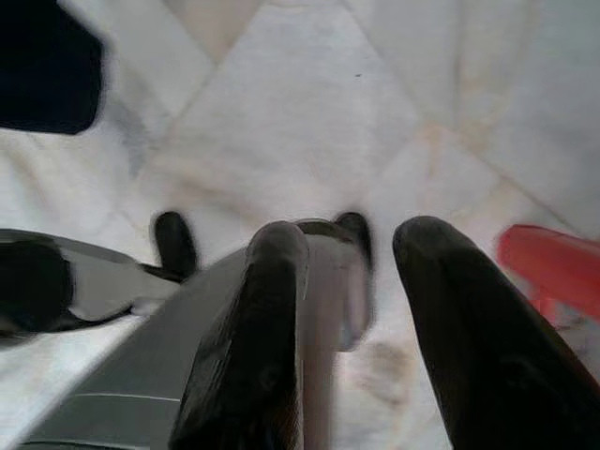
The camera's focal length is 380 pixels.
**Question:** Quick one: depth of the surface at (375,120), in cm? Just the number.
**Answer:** 59.1

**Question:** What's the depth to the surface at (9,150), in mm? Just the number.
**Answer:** 706

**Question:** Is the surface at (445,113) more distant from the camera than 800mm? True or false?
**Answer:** False

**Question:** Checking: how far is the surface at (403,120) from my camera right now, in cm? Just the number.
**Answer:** 58.5

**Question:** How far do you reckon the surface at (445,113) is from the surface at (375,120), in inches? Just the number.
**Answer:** 4.2

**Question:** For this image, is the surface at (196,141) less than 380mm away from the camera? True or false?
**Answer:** False

